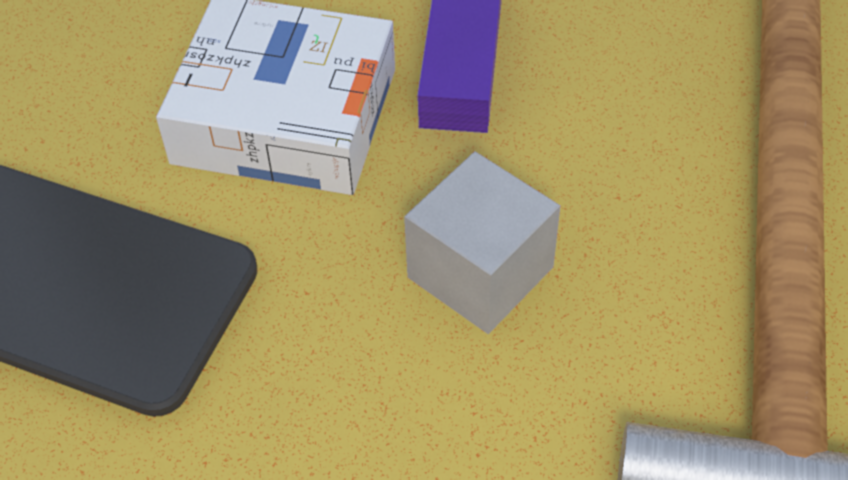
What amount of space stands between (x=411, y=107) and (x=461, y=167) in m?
0.080

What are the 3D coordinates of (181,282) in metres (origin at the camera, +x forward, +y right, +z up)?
(0.472, -0.091, -0.016)

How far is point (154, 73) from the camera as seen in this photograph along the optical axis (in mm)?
548

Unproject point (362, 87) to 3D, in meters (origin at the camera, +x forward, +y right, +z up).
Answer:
(0.499, -0.024, 0.061)

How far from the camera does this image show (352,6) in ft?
1.871

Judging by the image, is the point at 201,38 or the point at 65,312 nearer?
the point at 65,312

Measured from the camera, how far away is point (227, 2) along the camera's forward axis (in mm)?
529

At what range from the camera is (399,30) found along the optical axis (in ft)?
1.839

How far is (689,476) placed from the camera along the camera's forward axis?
0.404m

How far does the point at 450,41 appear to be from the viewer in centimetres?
52.8

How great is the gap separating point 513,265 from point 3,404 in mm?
190

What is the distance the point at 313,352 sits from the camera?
0.463 metres

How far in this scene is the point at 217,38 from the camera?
51.7cm

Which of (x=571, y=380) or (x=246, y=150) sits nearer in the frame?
(x=571, y=380)

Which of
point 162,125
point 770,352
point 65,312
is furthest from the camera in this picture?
point 162,125

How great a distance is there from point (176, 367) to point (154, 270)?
4.5 centimetres

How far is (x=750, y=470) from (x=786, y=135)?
14.7cm

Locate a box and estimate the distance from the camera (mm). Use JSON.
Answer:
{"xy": [279, 94], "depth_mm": 498}
